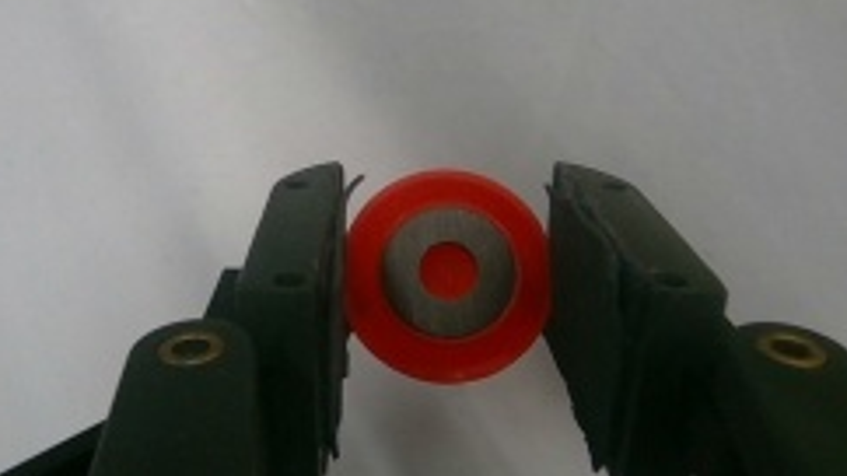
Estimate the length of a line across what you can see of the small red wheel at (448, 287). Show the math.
Real size ≈ 2.4 cm
Opposite edges: (448, 173), (448, 379)
Size in the image = 379 − 173 = 206 px
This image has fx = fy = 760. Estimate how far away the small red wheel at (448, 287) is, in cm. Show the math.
Depth = focal length × real size ÷ size in the image = 760 × 2.4 ÷ 206 = 8.9 cm
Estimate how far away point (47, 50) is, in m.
0.162
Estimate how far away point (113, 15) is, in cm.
16.7
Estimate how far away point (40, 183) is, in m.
0.147
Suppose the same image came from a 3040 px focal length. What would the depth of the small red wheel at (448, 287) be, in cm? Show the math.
Depth = focal length × real size ÷ size in the image = 3040 × 2.4 ÷ 206 = 35.4 cm
